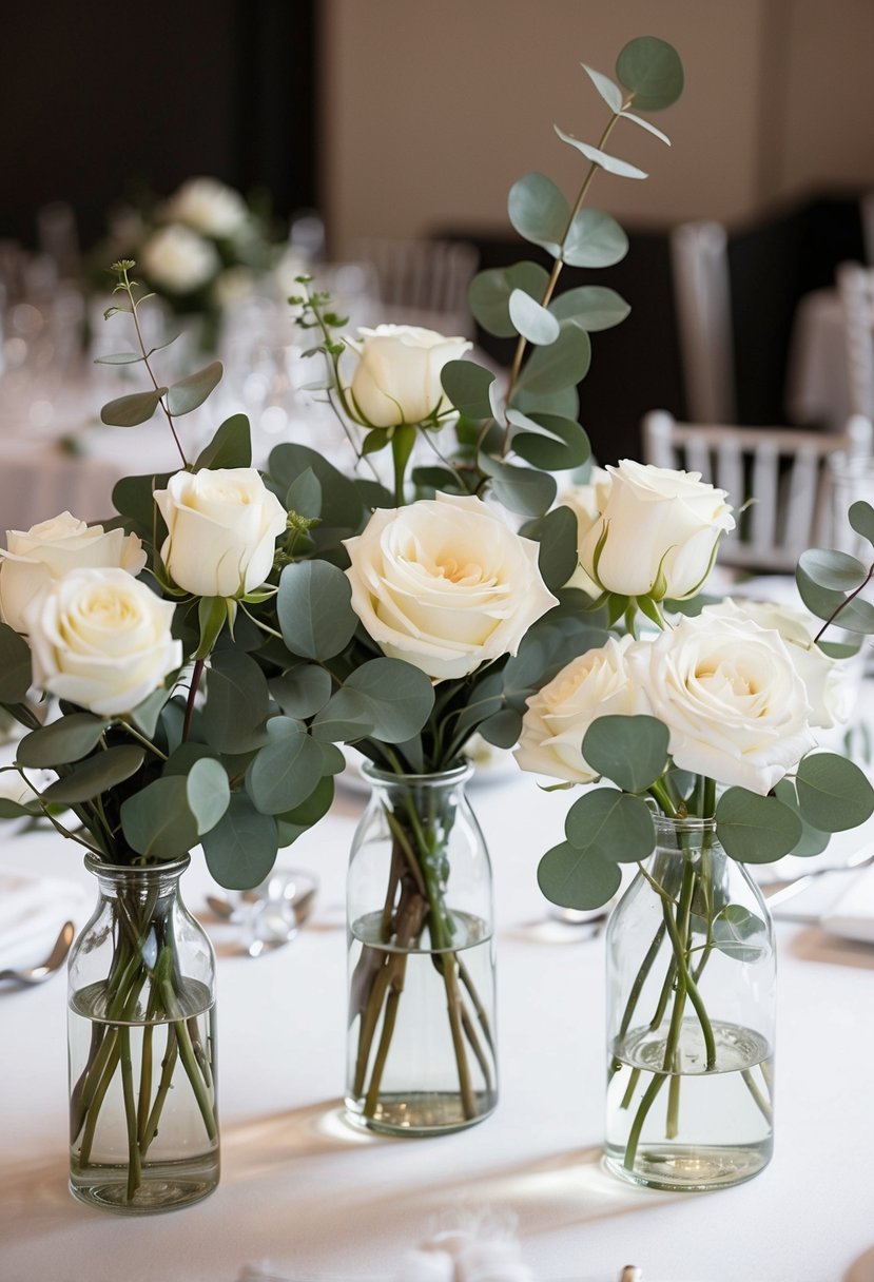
- camera-to-round green eucalyptus leaf at (96, 775) distance (cm): 98.4
- camera depth of the white rose at (445, 583) (cm): 101.4
- the glass vase rim at (418, 776) distance from the round green eucalyptus leaf at (96, 775) (cm): 17.9
- the spot at (50, 926) range from camera (cm): 132.6
